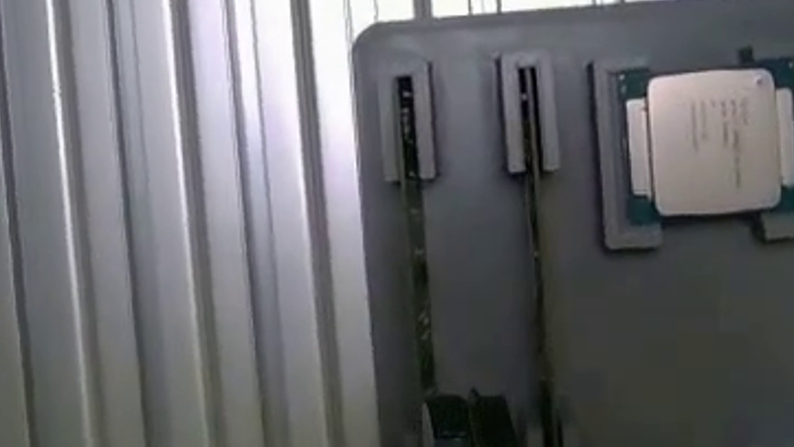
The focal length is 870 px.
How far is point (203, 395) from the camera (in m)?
0.282
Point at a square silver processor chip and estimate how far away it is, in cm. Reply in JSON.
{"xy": [715, 144], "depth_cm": 25.4}
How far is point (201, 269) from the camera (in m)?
0.283
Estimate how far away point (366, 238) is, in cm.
27.7
